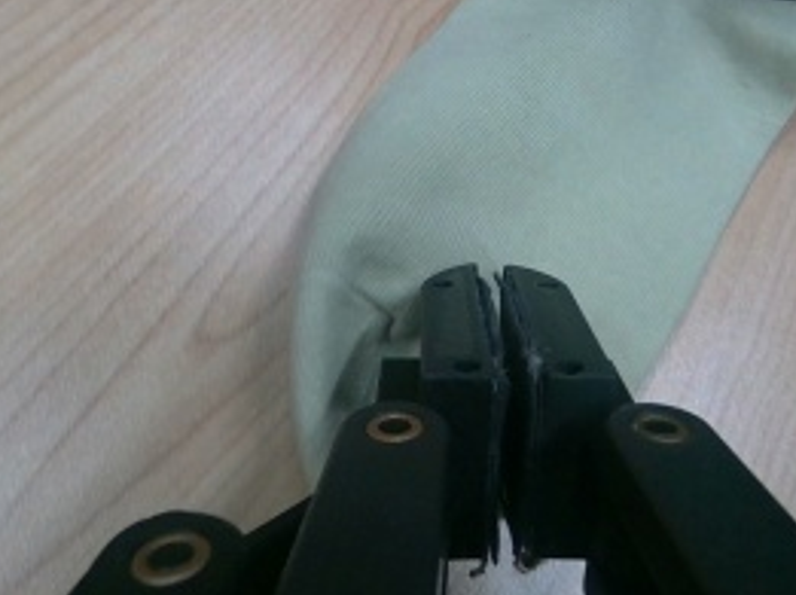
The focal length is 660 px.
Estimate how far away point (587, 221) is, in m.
0.12
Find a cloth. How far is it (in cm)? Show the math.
Pixel: (553, 147)
Endpoints: (385, 90), (686, 305)
Span in pixels = sqrt((686 - 385)^2 + (305 - 90)^2) = 370 px
True span: about 7.0 cm
Distance = focal length * true span / span in pixels = 660 * 7.0 / 370 = 12.5 cm
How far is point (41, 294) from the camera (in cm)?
10.5
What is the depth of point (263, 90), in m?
0.13
